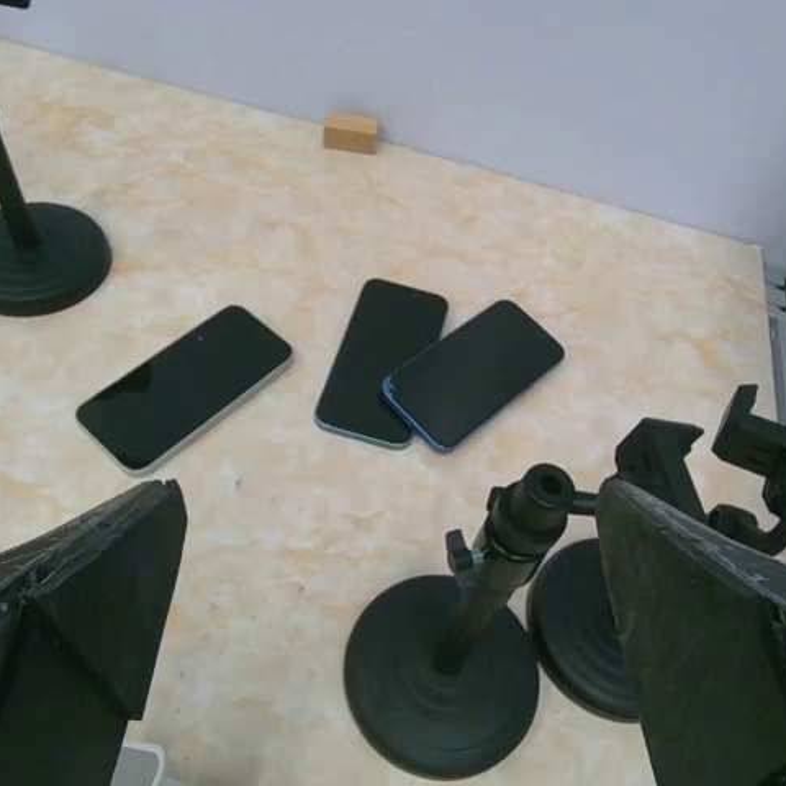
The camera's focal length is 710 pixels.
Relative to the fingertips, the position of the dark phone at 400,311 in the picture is higher.
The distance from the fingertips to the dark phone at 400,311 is 42.3 centimeters.
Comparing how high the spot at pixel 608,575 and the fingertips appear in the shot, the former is lower.
